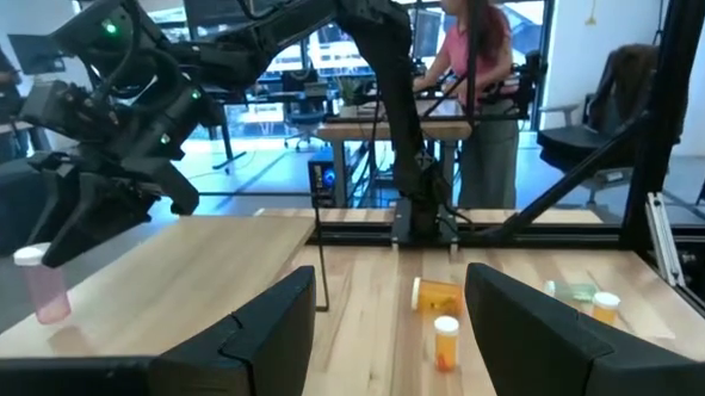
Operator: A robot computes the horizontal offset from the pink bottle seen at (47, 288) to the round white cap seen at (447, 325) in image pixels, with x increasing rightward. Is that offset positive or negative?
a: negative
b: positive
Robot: b
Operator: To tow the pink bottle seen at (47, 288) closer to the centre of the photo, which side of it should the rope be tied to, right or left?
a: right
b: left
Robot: a
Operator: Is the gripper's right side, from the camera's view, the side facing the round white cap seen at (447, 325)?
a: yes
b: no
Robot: a
